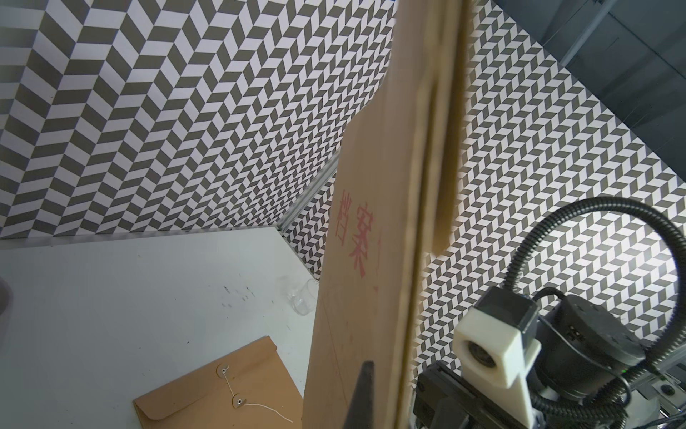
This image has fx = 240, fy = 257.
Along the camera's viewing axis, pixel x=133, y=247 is 48.0 cm out.
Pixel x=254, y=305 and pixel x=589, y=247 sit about 86.6 cm from each other.
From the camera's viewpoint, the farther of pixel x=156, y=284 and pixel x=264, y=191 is pixel x=264, y=191.
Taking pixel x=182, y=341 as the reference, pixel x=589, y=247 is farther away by 20.1 cm.
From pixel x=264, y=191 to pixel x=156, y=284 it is 32.1 cm.
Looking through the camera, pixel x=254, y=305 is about 58.2 cm away.
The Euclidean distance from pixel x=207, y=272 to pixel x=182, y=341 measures 16.5 cm.
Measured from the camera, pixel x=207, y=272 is 55.6 cm away.
